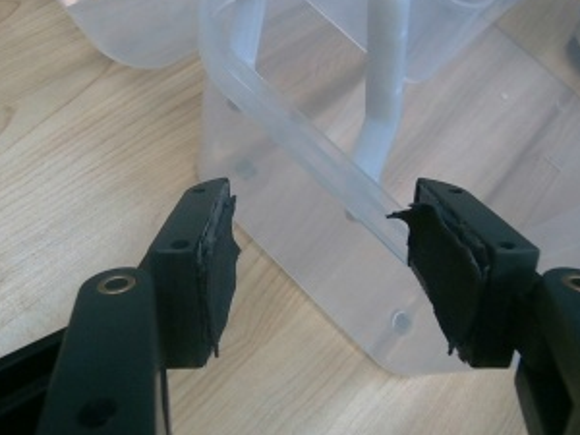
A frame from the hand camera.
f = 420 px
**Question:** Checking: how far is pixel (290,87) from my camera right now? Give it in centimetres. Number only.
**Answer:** 27.2

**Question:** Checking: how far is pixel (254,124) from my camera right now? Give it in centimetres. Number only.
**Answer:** 16.5

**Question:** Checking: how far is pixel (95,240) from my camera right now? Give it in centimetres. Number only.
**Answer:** 20.2

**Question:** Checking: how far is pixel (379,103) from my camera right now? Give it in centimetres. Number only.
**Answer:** 12.1

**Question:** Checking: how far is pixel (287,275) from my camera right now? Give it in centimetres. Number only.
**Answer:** 22.0

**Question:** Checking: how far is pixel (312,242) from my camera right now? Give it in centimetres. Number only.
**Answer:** 22.1

